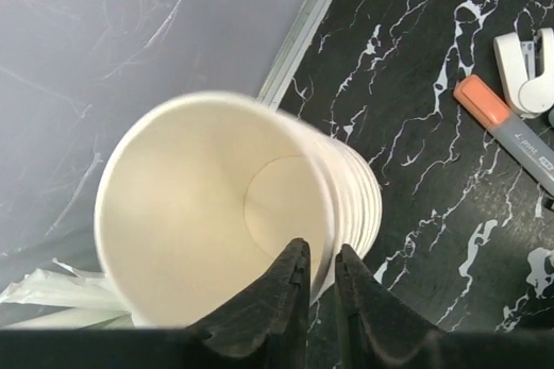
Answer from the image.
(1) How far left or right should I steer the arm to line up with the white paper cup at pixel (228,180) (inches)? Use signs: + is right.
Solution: -1.6
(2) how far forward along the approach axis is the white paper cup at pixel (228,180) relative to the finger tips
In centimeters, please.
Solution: 4.9
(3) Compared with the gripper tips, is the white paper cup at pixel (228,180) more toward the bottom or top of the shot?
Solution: top
